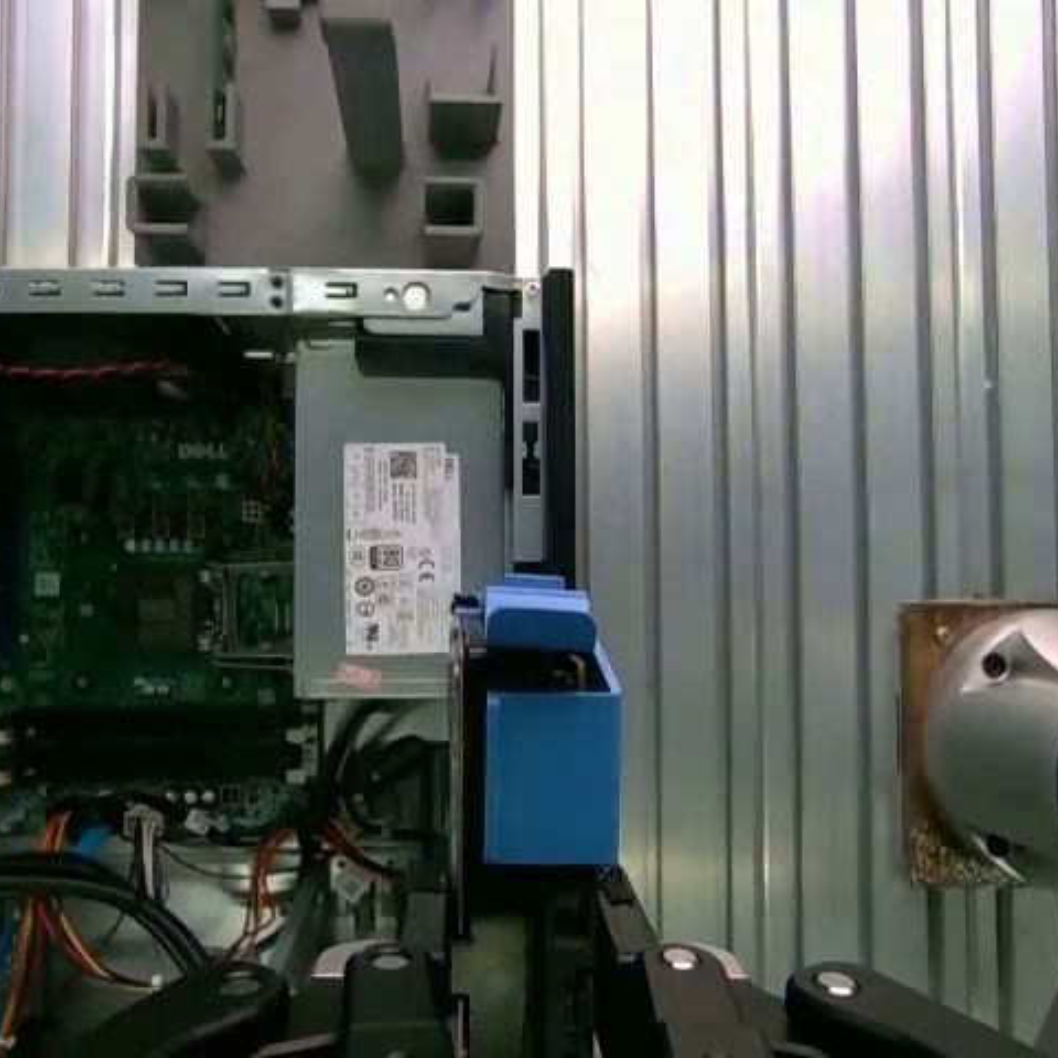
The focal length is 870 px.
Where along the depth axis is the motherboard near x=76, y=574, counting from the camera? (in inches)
around 17.8 inches

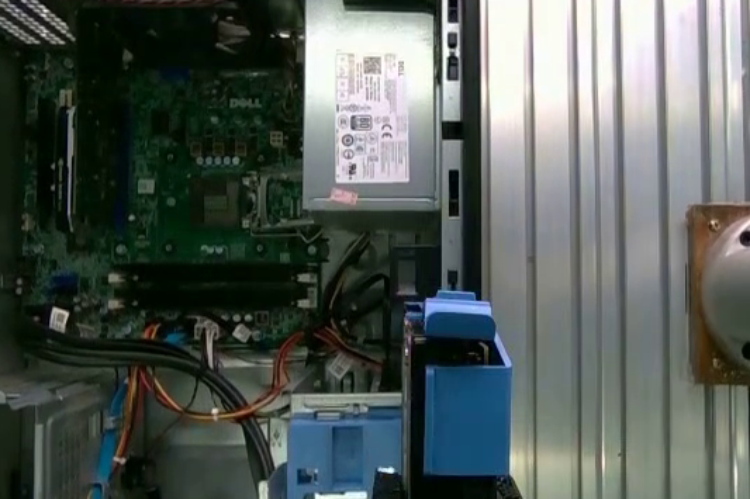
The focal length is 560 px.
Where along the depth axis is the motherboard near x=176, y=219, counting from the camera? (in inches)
around 17.9 inches

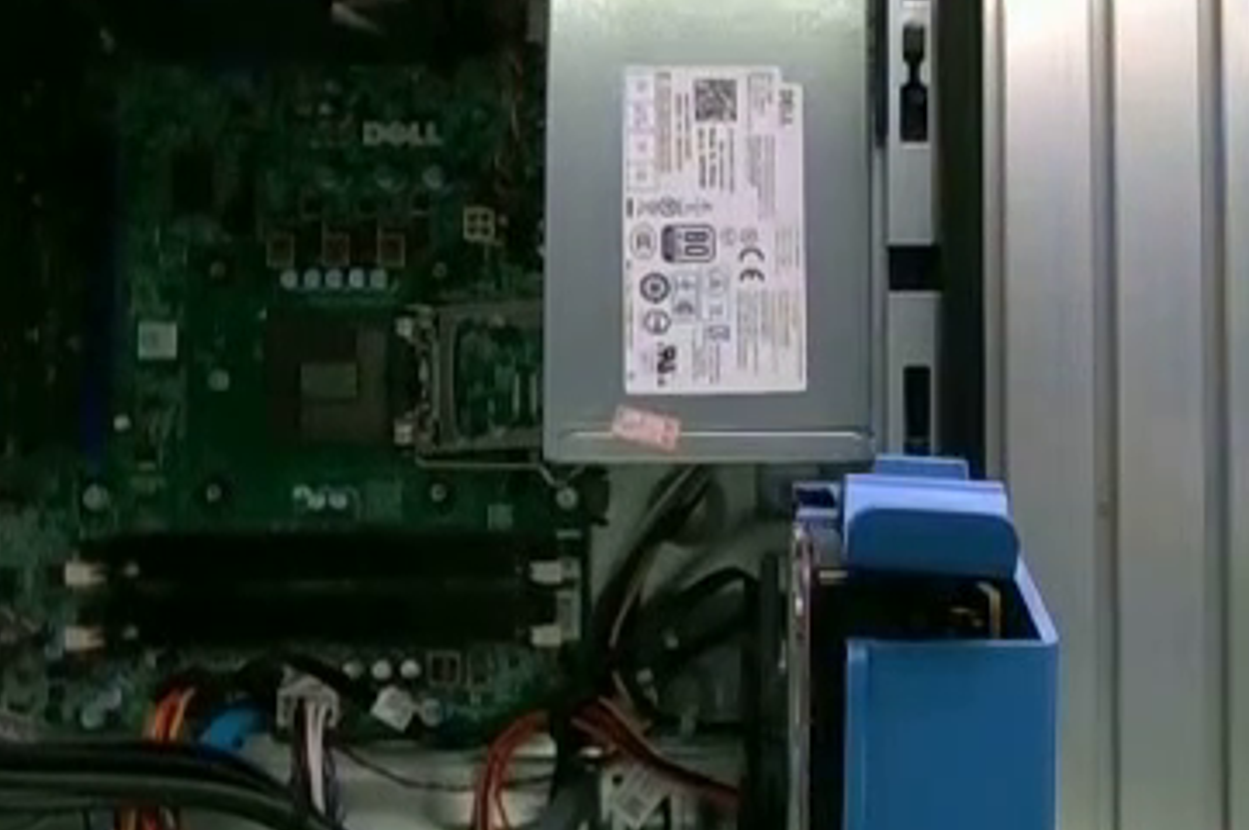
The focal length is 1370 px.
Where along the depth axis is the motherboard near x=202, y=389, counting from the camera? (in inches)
around 17.9 inches

